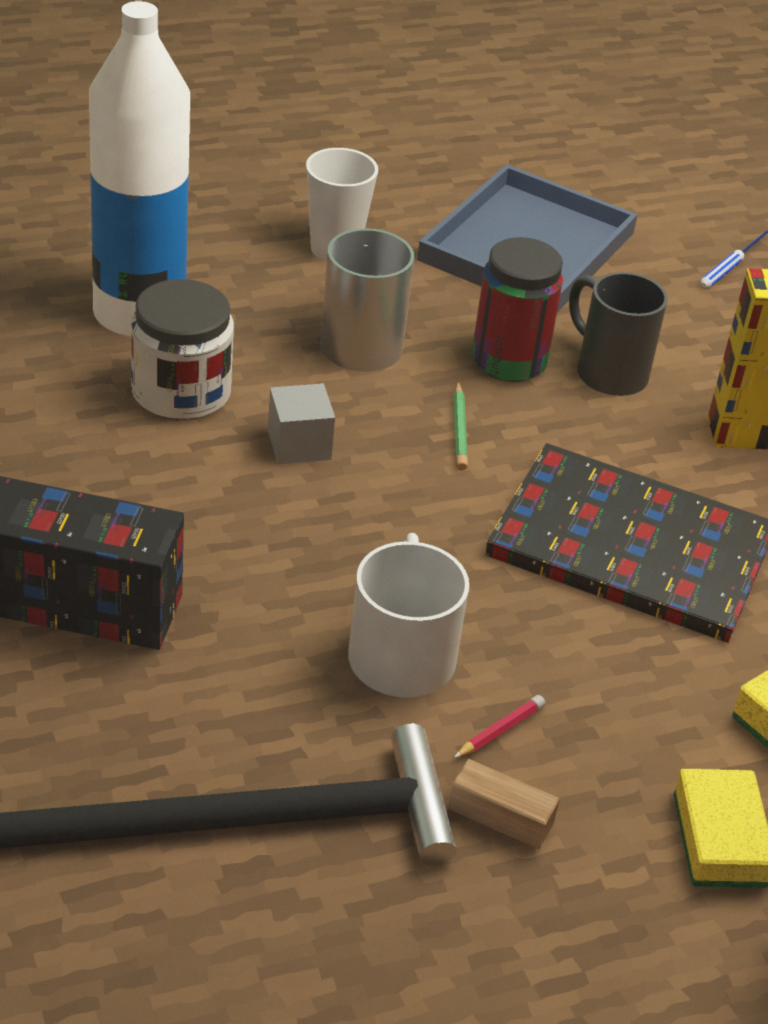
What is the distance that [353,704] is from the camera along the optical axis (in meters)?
1.40

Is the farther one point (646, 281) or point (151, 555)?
point (646, 281)

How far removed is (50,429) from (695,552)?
571mm

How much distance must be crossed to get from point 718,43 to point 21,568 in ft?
4.22

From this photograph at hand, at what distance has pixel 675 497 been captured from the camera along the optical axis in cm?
159.4

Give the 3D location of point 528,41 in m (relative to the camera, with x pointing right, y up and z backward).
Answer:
(0.177, 0.575, -2.238)

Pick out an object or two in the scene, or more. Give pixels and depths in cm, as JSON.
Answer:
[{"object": "pencil", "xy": [460, 429], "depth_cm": 164.9}, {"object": "sponge", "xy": [723, 828], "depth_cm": 130.7}]

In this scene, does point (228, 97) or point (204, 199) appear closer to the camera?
point (204, 199)

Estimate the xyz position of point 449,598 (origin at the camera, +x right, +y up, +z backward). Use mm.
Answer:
(51, -68, -1433)

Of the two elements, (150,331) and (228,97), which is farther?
(228,97)

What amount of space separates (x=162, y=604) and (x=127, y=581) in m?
0.04

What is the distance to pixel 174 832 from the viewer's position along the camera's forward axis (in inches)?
50.71

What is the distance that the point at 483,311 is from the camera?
1690 mm

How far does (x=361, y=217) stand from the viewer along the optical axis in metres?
1.81

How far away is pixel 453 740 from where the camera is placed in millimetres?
1385

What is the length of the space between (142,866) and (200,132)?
0.99 m

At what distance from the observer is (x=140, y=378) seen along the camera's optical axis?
63.81 inches

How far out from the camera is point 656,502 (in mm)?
1587
